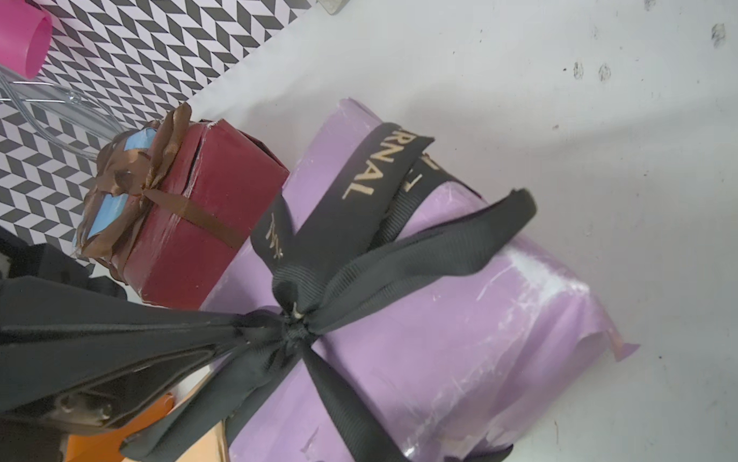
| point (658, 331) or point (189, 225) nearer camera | point (658, 331) |
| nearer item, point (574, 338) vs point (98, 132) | point (574, 338) |
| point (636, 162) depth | 0.166 meters |
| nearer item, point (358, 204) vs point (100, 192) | point (358, 204) |
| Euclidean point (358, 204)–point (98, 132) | 0.800 meters |
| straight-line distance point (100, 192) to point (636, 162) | 0.482 meters |
